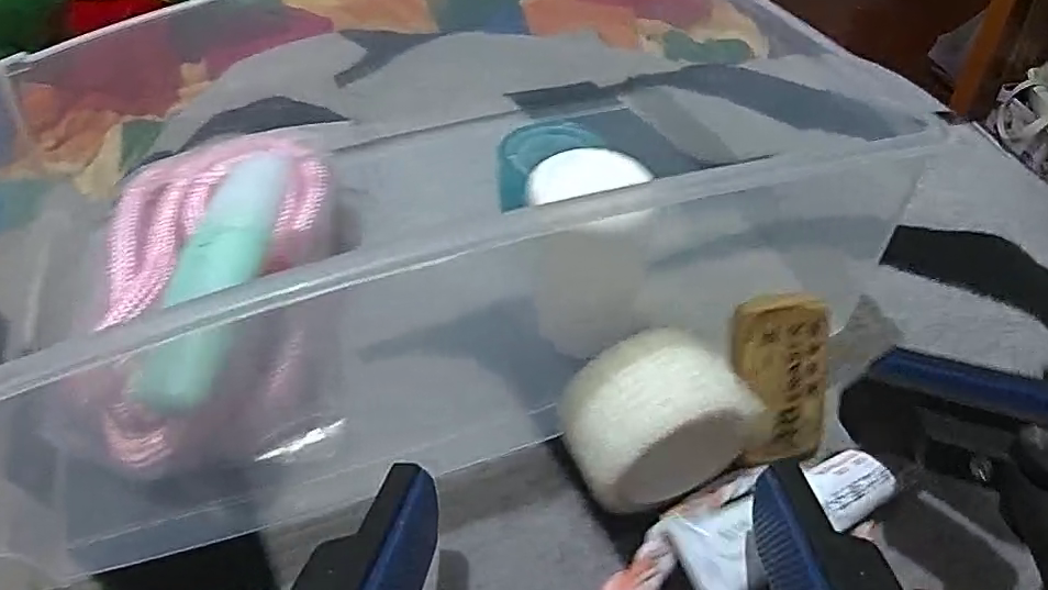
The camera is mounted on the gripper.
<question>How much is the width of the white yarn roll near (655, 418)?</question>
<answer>3.8 cm</answer>
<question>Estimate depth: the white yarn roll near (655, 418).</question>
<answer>13.0 cm</answer>
